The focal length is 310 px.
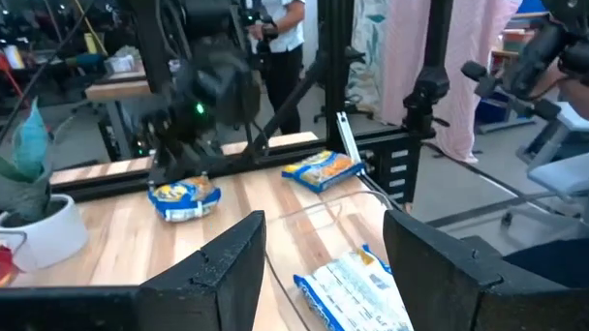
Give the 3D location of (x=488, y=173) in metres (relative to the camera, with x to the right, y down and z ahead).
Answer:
(1.554, 0.066, 2.475)

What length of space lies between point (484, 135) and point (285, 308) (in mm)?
3476

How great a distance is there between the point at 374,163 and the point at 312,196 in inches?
11.80

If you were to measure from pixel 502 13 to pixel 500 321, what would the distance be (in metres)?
2.565

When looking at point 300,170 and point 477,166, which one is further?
point 477,166

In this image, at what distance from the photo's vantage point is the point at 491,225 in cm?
188.7

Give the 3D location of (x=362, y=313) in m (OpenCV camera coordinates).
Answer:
(0.073, 0.157, 0.328)

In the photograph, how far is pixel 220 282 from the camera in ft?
0.198

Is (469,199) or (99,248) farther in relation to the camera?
(469,199)

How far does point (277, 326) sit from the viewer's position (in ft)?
1.229

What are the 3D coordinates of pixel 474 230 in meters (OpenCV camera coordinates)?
(1.082, 0.394, 1.859)

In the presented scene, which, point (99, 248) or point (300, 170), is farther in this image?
point (300, 170)

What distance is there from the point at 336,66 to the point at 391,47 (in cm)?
271.7

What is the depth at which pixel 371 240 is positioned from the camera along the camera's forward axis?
50.9cm

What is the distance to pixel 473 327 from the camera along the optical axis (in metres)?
0.060

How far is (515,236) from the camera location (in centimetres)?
178.5

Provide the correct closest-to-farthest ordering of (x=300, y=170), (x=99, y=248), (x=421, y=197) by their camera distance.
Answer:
1. (x=99, y=248)
2. (x=300, y=170)
3. (x=421, y=197)

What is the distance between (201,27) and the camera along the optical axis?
39.0 cm

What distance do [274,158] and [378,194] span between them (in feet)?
0.908

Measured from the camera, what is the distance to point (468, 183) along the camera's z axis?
7.792 ft

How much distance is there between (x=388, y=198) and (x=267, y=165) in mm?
304

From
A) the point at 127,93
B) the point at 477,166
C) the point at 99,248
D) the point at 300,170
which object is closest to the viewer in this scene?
the point at 99,248

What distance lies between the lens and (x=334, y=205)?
60.6 cm
